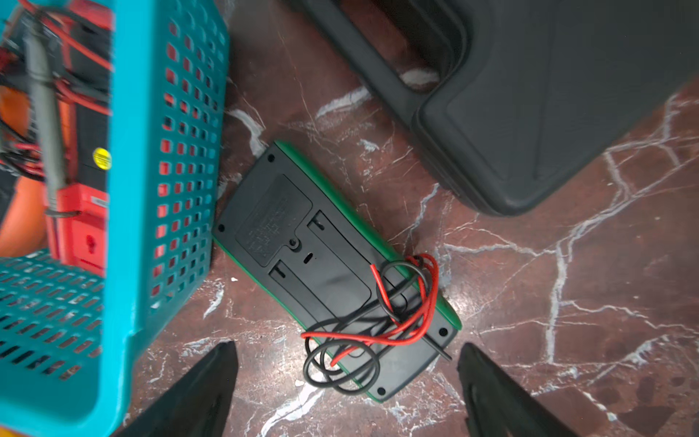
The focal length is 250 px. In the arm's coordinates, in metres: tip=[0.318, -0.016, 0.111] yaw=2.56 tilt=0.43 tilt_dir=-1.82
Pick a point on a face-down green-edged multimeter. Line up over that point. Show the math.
Face-down green-edged multimeter: at (289, 229)
Where the gripper would land: (359, 291)
Gap right in the image ≈ -0.048 m
Gap up in the image ≈ 0.037 m
Image right, in the arm's axes = (cos(yaw), sin(yaw)) = (cos(2.56), sin(2.56)) = (-0.836, 0.549)
Image up, in the arm's axes = (-sin(yaw), cos(yaw)) = (-0.549, -0.836)
Move = gap right · image right + gap up · image up = -0.048 · (-0.836, 0.549) + 0.037 · (-0.549, -0.836) = (0.020, -0.057) m
Target = tip + move = (0.318, -0.016) + (0.020, -0.057) = (0.338, -0.073) m
Distance to move = √(0.020² + (-0.057)²) = 0.060 m
Lined up to begin with (within 0.02 m)? 0.060 ≥ 0.02, so no
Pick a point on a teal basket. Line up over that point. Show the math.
Teal basket: at (81, 323)
Where the gripper would land: (359, 291)
Gap right in the image ≈ -0.180 m
Gap up in the image ≈ -0.021 m
Image right, in the arm's axes = (cos(yaw), sin(yaw)) = (cos(2.56), sin(2.56)) = (-0.836, 0.549)
Image up, in the arm's axes = (-sin(yaw), cos(yaw)) = (-0.549, -0.836)
Move = gap right · image right + gap up · image up = -0.180 · (-0.836, 0.549) + (-0.021) · (-0.549, -0.836) = (0.162, -0.081) m
Target = tip + move = (0.318, -0.016) + (0.162, -0.081) = (0.480, -0.097) m
Distance to move = √(0.162² + (-0.081)²) = 0.181 m
Lined up to begin with (within 0.02 m)? 0.181 ≥ 0.02, so no
